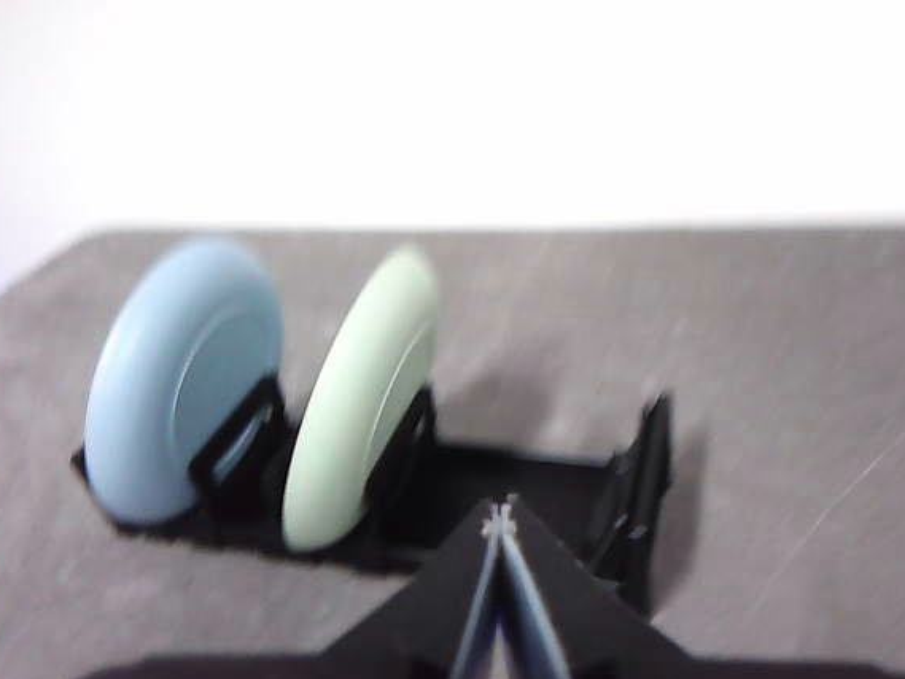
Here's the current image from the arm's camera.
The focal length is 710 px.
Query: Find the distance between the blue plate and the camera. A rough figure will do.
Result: About 449 mm
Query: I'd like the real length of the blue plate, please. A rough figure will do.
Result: About 187 mm
